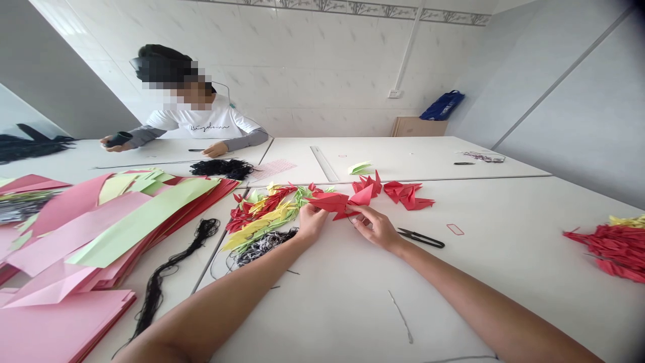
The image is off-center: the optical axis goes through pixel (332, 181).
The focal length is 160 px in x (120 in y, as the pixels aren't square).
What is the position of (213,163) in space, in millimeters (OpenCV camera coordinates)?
(-437, -90, 585)

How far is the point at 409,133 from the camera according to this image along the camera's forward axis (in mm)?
1925

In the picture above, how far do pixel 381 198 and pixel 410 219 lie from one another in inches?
4.46

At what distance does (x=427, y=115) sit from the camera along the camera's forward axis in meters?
1.864

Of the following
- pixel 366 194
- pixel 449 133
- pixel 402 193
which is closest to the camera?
pixel 366 194

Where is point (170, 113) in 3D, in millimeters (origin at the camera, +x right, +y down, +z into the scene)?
(-834, -467, 818)

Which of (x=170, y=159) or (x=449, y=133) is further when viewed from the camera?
(x=449, y=133)

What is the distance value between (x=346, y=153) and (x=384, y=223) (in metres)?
0.575

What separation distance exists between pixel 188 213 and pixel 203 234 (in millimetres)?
116

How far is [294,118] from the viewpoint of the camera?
179.3 centimetres

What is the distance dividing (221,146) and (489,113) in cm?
195.8

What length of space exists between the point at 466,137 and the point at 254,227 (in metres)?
2.052

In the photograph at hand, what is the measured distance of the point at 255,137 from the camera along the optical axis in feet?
2.807

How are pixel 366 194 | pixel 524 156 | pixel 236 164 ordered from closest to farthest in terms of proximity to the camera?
pixel 366 194
pixel 236 164
pixel 524 156

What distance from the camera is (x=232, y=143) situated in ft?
2.508

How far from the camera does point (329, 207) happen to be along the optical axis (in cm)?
35.2

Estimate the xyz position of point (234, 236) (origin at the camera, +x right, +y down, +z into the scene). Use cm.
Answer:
(-21.3, 15.8, 34.6)

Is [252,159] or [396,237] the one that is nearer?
[396,237]

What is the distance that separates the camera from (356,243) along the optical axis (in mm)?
372

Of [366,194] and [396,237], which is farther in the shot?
[366,194]

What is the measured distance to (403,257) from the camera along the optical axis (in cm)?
30.6

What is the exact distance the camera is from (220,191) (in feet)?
1.649

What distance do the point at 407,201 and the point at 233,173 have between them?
1.941 ft
